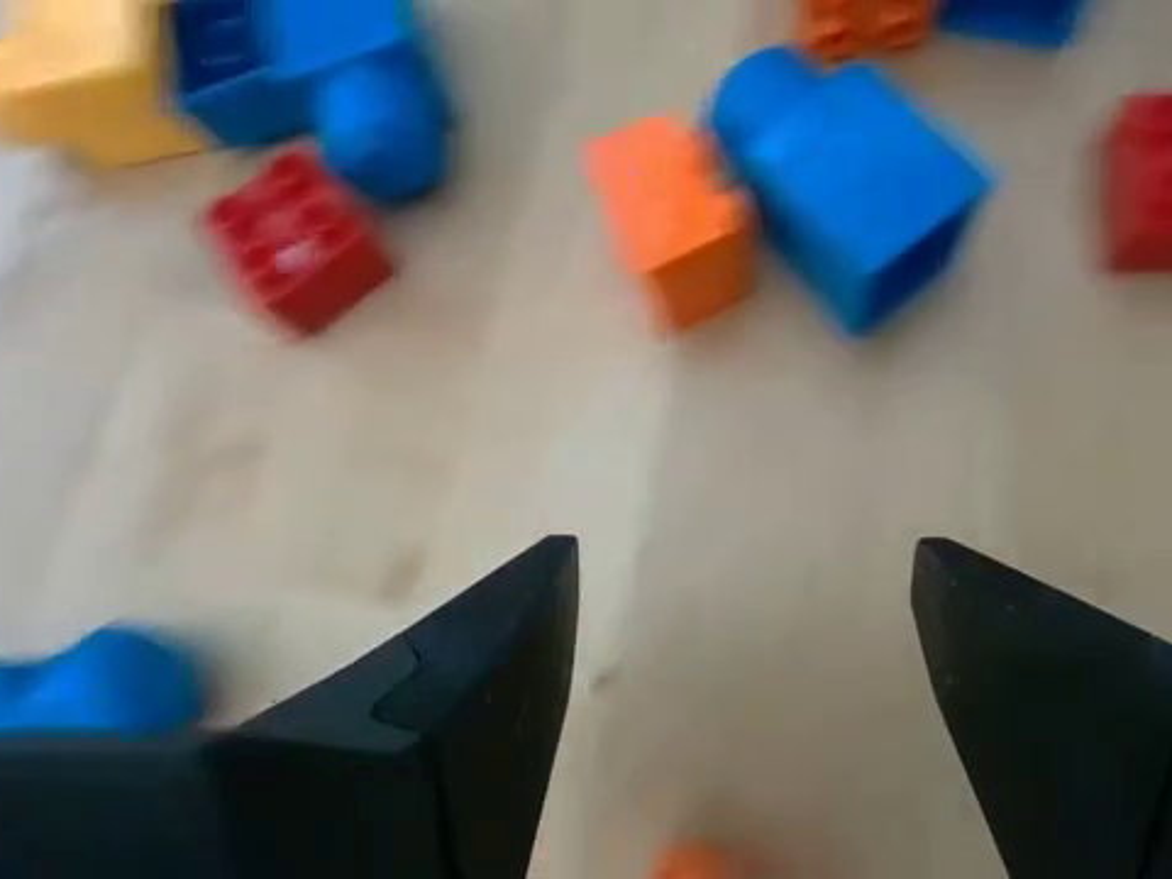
Prompt: Check whether the width of the blue brick at (865, 179) is under 90 millimetres. Reply YES or NO.
Response: YES.

Prompt: Give an estimate of the overall length of the blue brick at (865, 179). (in millimetres) No need to be exact. Spell it out.
Response: Sixty millimetres.

Prompt: Quick one: is the orange block at (680, 218) under 10 millimetres wide? Reply YES or NO.
Response: NO.

Prompt: What is the longest measurement of the orange block at (680, 218)? (in millimetres) No need to be exact. Spell it out.
Response: Forty-two millimetres.

